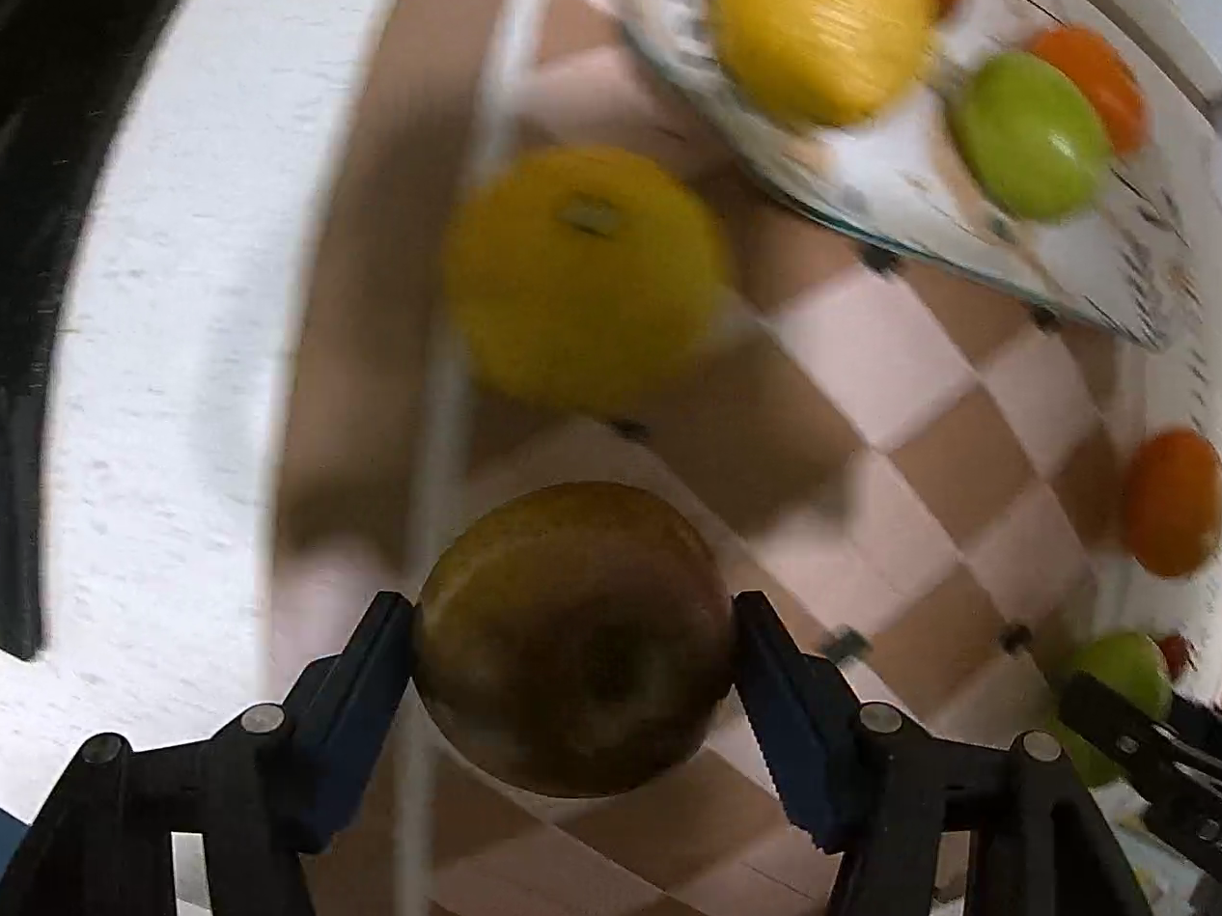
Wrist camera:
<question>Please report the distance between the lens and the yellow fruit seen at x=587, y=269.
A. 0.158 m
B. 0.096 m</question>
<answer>B</answer>
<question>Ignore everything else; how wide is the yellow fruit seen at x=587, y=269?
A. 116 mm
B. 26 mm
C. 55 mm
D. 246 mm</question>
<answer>C</answer>
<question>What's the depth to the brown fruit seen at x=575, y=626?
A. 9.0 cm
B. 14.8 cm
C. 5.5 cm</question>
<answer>A</answer>
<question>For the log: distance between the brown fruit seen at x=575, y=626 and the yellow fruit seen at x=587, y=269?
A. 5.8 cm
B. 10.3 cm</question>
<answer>A</answer>
